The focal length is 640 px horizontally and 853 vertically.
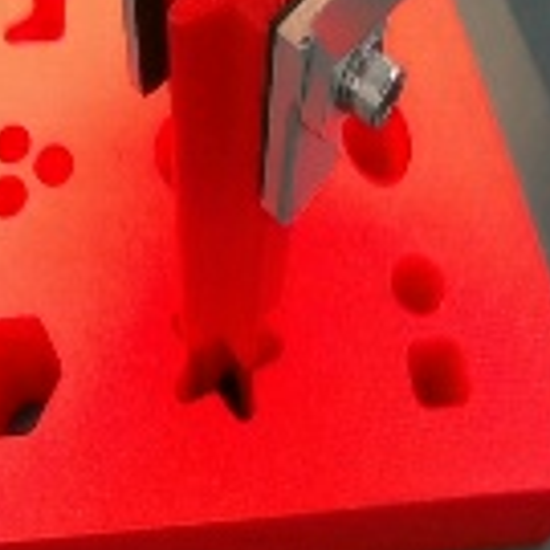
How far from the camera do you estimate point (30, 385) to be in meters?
0.233

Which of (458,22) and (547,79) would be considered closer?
(458,22)

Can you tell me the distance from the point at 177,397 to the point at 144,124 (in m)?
0.087

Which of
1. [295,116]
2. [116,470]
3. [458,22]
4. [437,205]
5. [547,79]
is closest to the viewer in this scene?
[295,116]

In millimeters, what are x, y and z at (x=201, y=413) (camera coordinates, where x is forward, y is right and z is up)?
(198, -23, -32)

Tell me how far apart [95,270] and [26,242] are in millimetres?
27

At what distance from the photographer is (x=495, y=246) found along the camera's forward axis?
0.769 feet

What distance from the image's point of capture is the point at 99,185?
0.231 meters

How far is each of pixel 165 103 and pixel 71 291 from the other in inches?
2.85

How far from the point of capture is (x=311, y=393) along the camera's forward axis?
20.5 centimetres

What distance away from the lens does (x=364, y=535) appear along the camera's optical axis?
210mm

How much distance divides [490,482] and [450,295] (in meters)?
0.049

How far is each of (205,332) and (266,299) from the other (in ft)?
0.068

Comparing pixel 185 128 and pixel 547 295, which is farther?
pixel 547 295

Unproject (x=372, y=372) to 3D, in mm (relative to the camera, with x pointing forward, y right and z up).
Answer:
(210, 31, -23)

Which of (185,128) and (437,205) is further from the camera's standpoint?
(437,205)

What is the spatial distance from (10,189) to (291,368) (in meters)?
0.118

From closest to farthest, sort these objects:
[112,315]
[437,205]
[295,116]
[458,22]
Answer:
[295,116] < [112,315] < [437,205] < [458,22]

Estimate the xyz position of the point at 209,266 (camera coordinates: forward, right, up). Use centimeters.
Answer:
(17.0, -1.8, 0.2)

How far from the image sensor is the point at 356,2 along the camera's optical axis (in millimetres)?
108

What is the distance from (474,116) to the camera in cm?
26.1

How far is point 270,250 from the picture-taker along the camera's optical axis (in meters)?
0.169

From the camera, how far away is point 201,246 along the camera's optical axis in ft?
0.542
